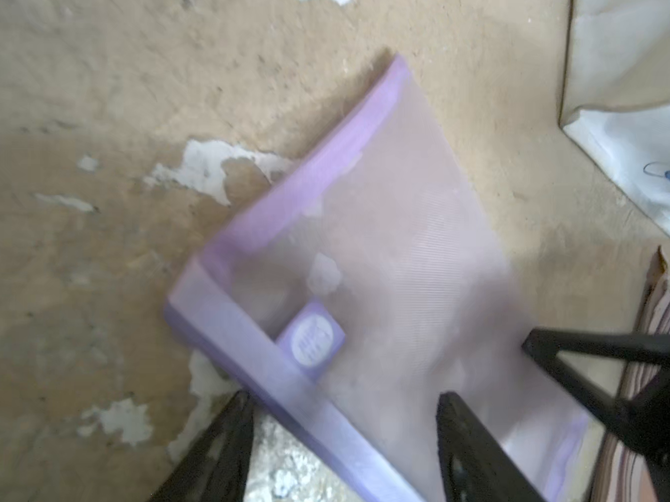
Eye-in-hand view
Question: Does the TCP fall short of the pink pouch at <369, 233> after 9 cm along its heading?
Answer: nope

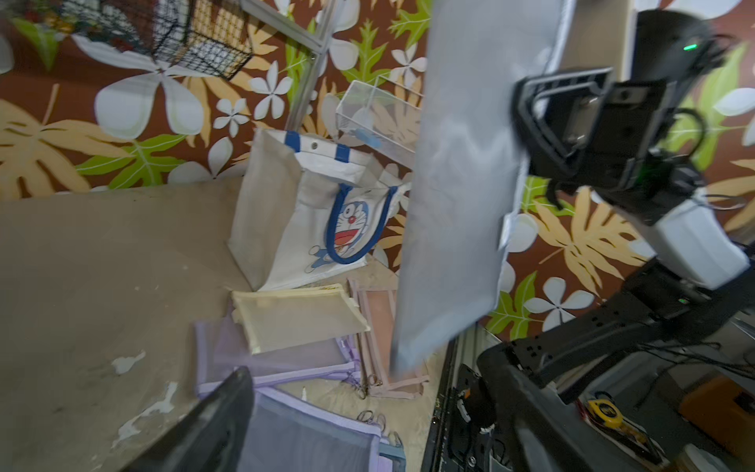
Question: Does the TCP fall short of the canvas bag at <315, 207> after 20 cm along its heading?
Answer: yep

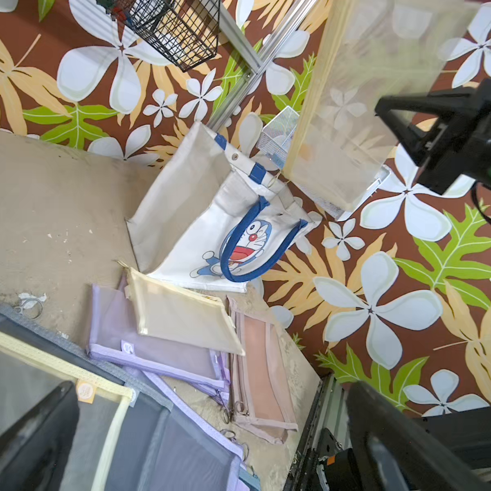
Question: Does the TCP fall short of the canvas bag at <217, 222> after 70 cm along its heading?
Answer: nope

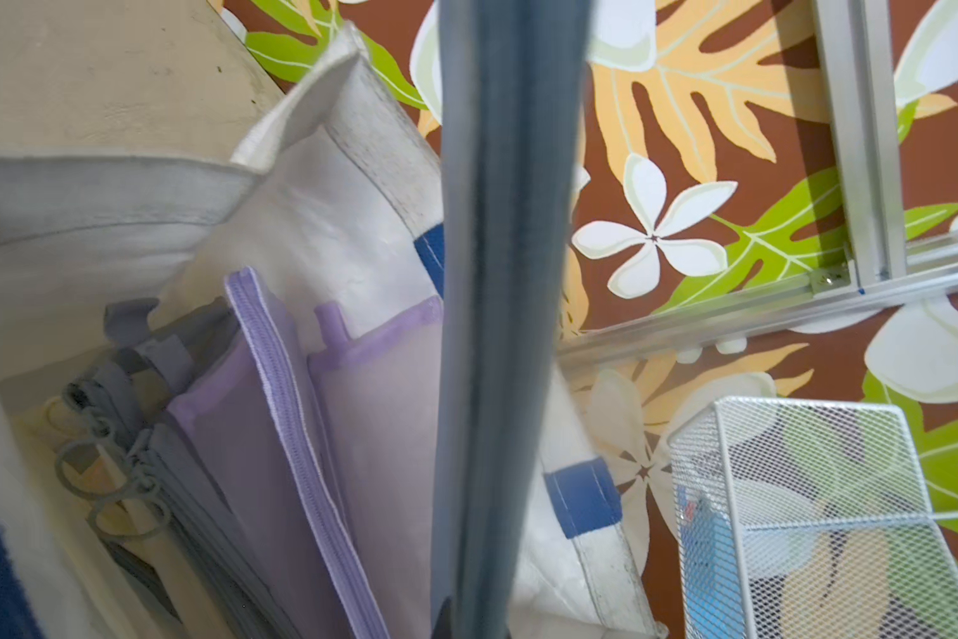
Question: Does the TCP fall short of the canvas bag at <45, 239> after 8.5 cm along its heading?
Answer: nope

